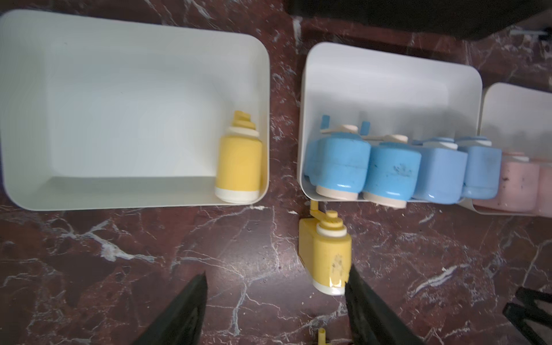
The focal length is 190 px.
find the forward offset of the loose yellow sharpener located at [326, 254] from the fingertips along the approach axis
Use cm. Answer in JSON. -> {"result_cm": 9.2}
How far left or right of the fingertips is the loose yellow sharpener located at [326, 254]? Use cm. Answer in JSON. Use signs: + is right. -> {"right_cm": 5.7}
